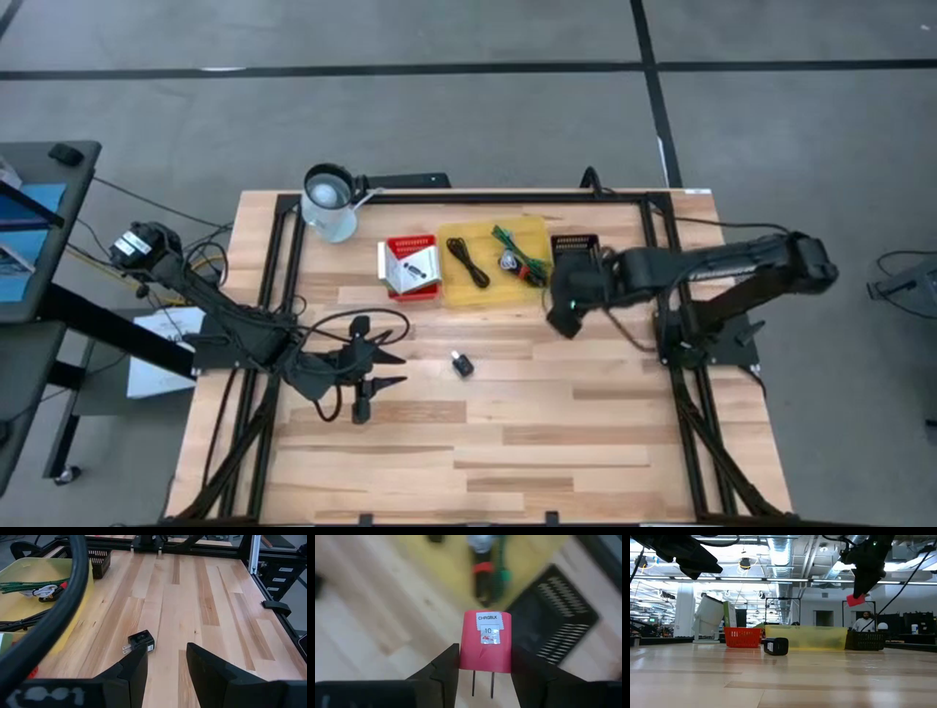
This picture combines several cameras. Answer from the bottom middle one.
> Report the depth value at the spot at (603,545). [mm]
292 millimeters.
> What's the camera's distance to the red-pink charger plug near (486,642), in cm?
9.5 centimeters.
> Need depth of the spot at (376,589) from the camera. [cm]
24.5 centimeters.
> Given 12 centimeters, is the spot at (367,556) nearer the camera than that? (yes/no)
No.
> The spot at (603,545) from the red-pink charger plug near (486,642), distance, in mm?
351 millimeters.
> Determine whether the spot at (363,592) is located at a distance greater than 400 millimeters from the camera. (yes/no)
No.
